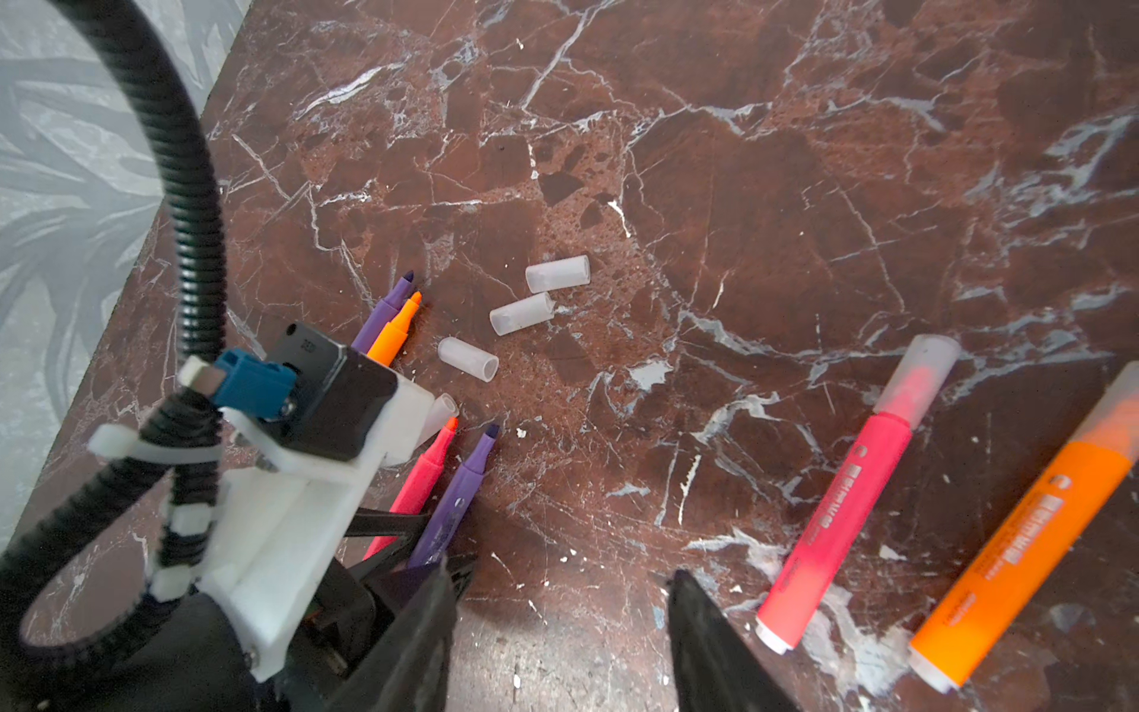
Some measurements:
If objects in the photo were listed from top to bottom, which of the purple pen at pixel 468,478 or the orange pen at pixel 389,342 would come earlier?
The orange pen
To help a person at the camera spot the orange pen at pixel 389,342, should I tell them it's left or right of the translucent pen cap at pixel 907,396?
Left
Rebuilding this photo as paper cutout layers, should the pink pen at pixel 808,572 be placed behind the orange pen at pixel 389,342?
No
Is it accurate to tell a viewer of this photo that the translucent pen cap at pixel 907,396 sits on the left side of the orange pen at pixel 389,342?
No
To put a marker next to the purple pen at pixel 468,478 on the side farthest from the pink pen at pixel 808,572, should it go on the left or right of the purple pen at pixel 468,478 in the photo?
Left
In the camera view, does sliding the purple pen at pixel 468,478 away from the pink pen at pixel 808,572 mean moving it right or left?
Left
